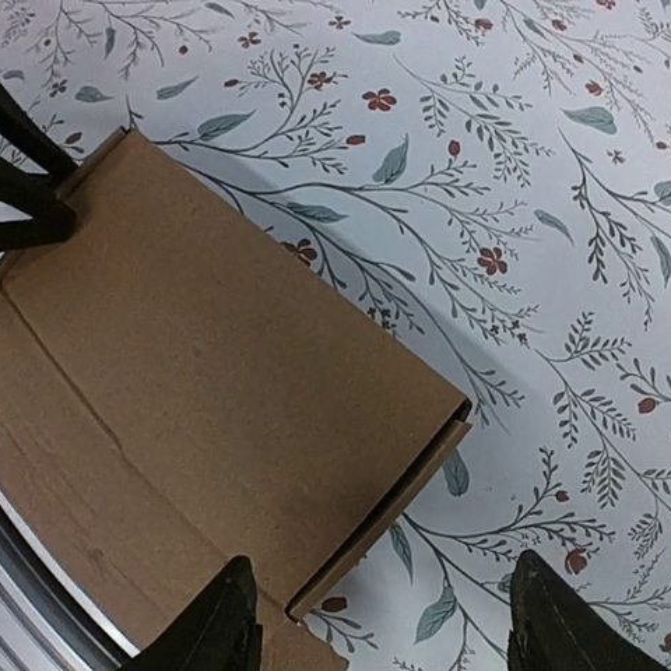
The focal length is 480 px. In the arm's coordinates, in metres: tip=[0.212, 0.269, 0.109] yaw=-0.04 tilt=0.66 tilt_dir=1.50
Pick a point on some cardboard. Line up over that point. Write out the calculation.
Cardboard: at (174, 399)
Going straight down, the gripper lands at: (378, 537)
Error right in the picture ≈ -0.067 m
Error up in the picture ≈ 0.043 m
Picture right, in the arm's axes = (cos(yaw), sin(yaw)) = (cos(-0.04), sin(-0.04)) = (0.999, -0.040)
Picture up, in the arm's axes = (-sin(yaw), cos(yaw)) = (0.040, 0.999)
Move = error right × picture right + error up × picture up = -0.067 × (0.999, -0.040) + 0.043 × (0.040, 0.999) = (-0.065, 0.046) m
Goal = tip + move = (0.212, 0.269) + (-0.065, 0.046) = (0.147, 0.315) m
Distance to move = √((-0.065)² + 0.046²) = 0.080 m
Already lined up (within 0.02 m)? 0.080 ≥ 0.02, so no
